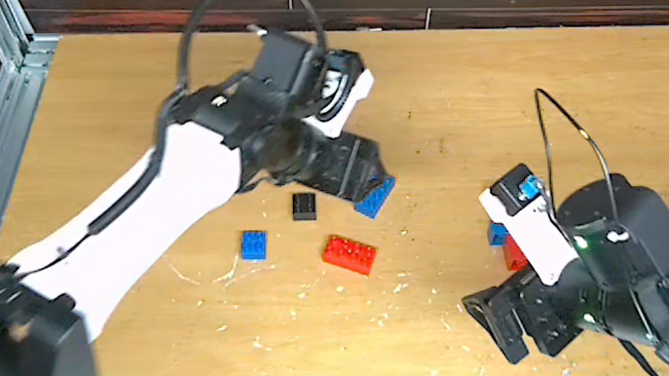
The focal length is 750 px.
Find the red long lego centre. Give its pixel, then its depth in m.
(341, 252), 0.967 m
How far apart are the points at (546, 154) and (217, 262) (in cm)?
52.8
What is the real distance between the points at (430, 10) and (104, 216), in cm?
81.6
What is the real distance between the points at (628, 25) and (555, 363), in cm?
61.6
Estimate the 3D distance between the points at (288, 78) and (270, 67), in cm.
2.4
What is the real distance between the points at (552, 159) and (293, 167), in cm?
24.6
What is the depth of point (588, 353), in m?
0.91
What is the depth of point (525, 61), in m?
1.20
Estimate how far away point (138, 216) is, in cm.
52.3
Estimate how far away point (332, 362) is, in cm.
90.5
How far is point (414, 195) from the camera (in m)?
1.04
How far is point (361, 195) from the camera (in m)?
0.76
